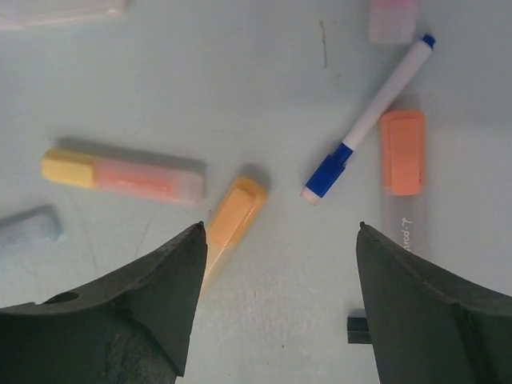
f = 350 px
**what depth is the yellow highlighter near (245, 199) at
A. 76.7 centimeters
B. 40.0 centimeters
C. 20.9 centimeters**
C

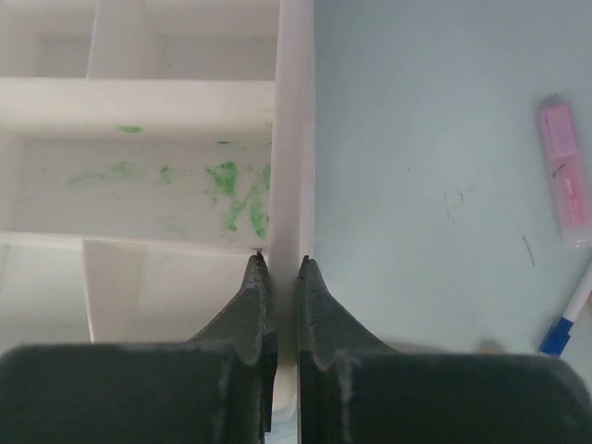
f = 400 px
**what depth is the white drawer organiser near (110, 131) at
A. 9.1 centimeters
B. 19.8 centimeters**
B

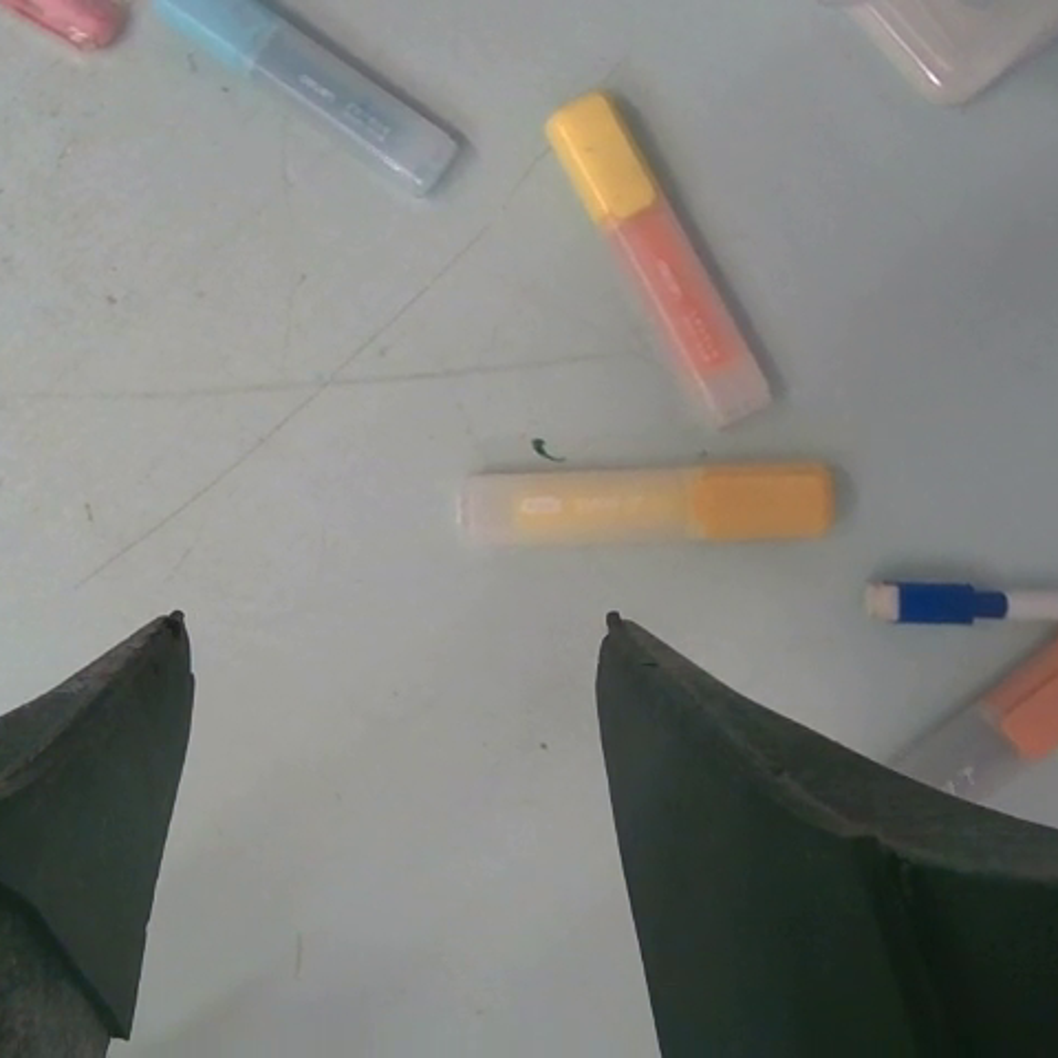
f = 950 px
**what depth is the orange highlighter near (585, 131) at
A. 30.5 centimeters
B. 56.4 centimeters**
A

